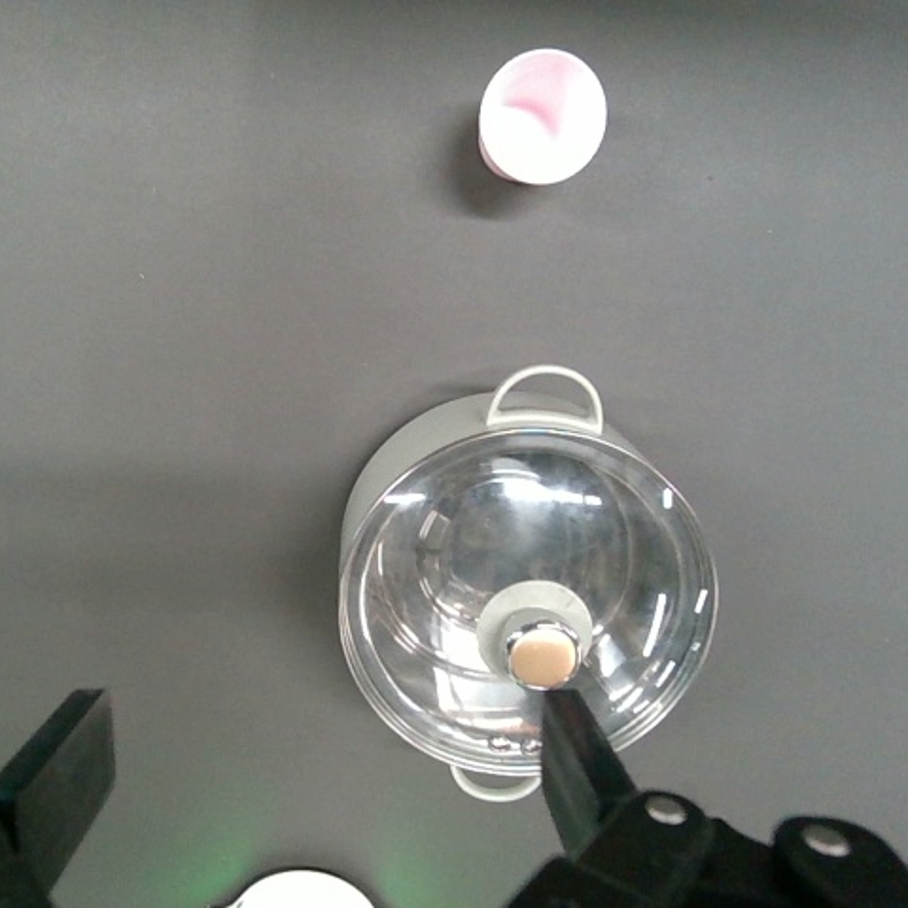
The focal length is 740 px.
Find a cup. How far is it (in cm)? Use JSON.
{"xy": [541, 118], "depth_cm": 51.0}
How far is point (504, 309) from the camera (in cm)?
55.0
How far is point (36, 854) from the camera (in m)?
0.12
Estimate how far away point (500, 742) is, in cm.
48.3
